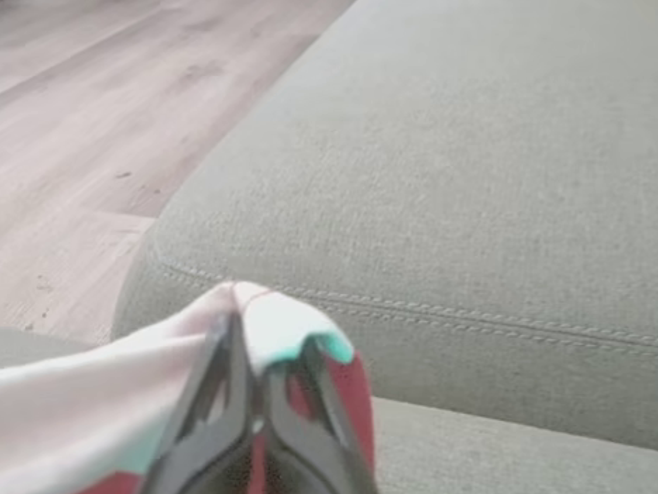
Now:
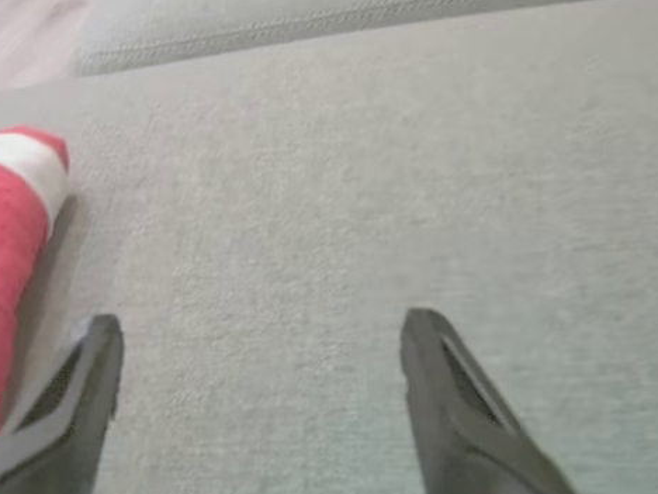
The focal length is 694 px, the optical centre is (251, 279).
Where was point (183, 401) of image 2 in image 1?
out of view
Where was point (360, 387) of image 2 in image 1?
out of view
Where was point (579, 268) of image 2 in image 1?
out of view
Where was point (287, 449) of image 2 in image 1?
out of view
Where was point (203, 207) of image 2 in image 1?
out of view
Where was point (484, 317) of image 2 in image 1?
out of view
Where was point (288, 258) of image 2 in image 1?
out of view
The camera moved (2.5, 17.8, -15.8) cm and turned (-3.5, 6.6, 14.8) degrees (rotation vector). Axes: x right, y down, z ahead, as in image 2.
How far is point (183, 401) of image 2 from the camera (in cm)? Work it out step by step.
Match in image 1: out of view, so can't triangulate
Depth by eye ≈ 18.3 cm
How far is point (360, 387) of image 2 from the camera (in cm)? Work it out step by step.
Match in image 1: out of view, so can't triangulate
Depth by eye ≈ 17.7 cm
